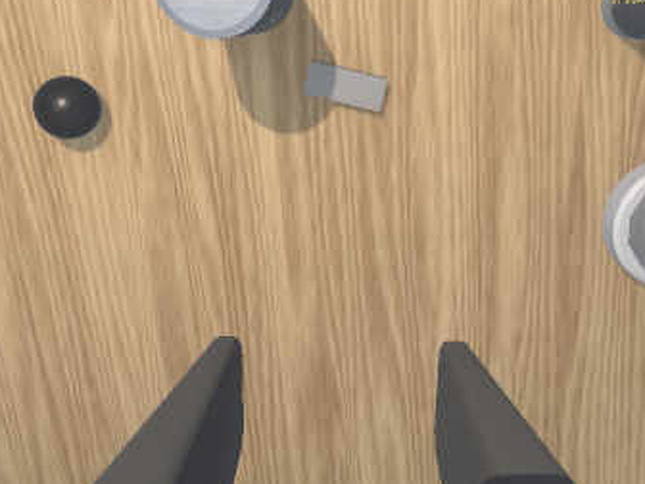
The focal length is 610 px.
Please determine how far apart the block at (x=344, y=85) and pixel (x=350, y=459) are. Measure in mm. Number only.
290
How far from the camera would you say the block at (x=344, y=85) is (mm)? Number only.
377
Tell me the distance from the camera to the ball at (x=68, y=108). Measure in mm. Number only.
360
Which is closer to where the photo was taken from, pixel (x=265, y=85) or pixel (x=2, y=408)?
pixel (x=265, y=85)
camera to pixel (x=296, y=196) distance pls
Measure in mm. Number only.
416
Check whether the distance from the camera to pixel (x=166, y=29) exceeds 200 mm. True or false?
true
